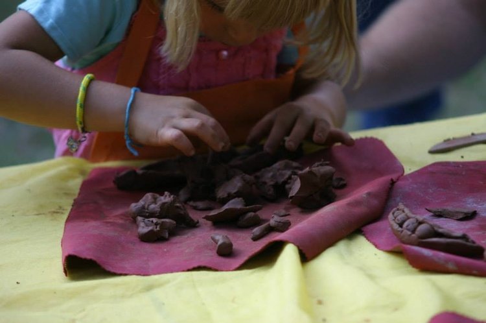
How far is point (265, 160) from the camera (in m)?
1.364
